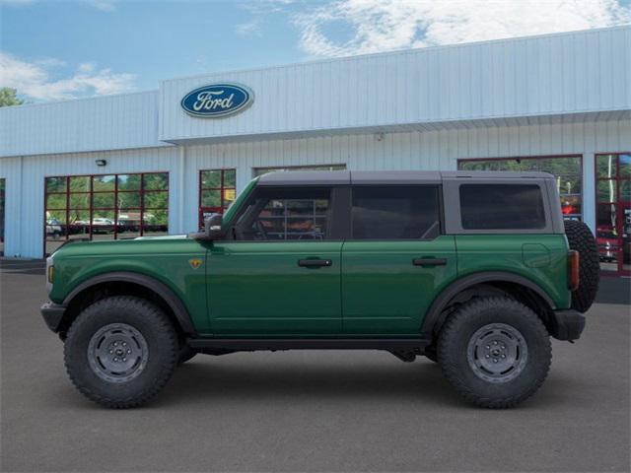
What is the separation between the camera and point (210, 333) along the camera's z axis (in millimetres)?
4980

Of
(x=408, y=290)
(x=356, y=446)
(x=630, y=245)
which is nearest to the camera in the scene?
(x=356, y=446)

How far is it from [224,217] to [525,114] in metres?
12.8

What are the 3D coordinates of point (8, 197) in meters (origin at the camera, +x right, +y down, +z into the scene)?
(-13.49, -1.71, 26.11)

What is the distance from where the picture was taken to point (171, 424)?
4457mm

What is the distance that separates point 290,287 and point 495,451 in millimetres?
1969

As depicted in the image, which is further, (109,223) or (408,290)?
(109,223)

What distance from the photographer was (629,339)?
7.83m

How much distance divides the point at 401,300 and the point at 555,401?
1605 mm

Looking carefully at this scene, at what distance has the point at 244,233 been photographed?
5.02m

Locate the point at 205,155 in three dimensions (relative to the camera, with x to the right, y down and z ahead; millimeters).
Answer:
(-3993, -2954, 21594)

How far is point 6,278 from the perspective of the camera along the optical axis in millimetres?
16312

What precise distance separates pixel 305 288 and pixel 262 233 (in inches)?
23.4

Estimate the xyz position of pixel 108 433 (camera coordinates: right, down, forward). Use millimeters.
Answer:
(-1482, 1411, 4266)

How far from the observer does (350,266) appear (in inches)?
191

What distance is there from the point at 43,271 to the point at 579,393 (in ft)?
57.8

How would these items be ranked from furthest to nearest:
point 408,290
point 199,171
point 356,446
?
point 199,171, point 408,290, point 356,446

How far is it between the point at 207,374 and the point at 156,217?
1739cm

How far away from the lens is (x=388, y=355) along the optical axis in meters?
6.98

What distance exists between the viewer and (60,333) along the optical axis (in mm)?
5223

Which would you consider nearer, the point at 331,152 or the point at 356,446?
the point at 356,446

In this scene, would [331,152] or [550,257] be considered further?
[331,152]

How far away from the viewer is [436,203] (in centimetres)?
507
